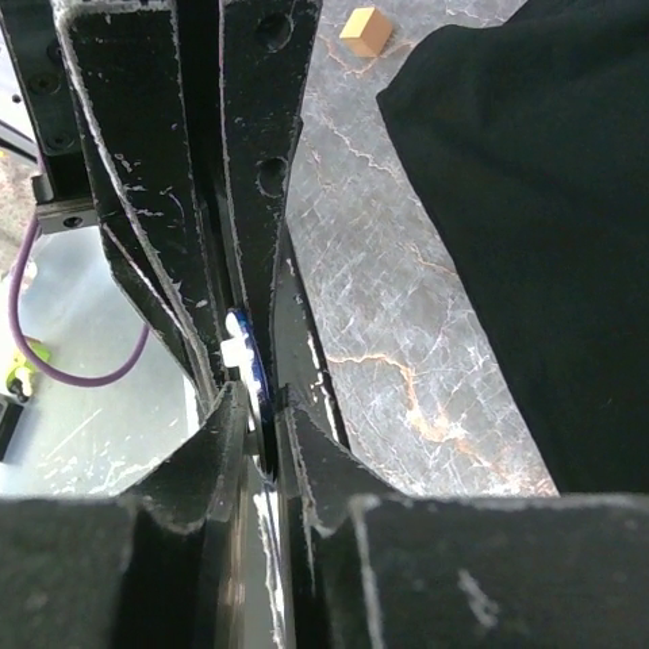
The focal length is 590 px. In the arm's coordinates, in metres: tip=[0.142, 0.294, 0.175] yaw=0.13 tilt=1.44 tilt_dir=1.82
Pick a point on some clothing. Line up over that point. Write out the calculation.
Clothing: pixel (617, 131)
Where the gripper would land: (264, 392)
Error right in the image ≈ 0.082 m
Error up in the image ≈ 0.161 m
Image right, in the arm's axes = (cos(yaw), sin(yaw)) = (cos(0.13), sin(0.13)) = (0.992, 0.130)
Image up, in the arm's axes = (-sin(yaw), cos(yaw)) = (-0.130, 0.992)
Move = error right * image right + error up * image up = 0.082 * (0.992, 0.130) + 0.161 * (-0.130, 0.992) = (0.060, 0.170) m
Target = tip + move = (0.142, 0.294) + (0.060, 0.170) = (0.202, 0.464) m
Length of the move = sqrt(0.060^2 + 0.170^2) = 0.180 m
Lined up before moving (within 0.02 m)? 0.180 >= 0.02, so no
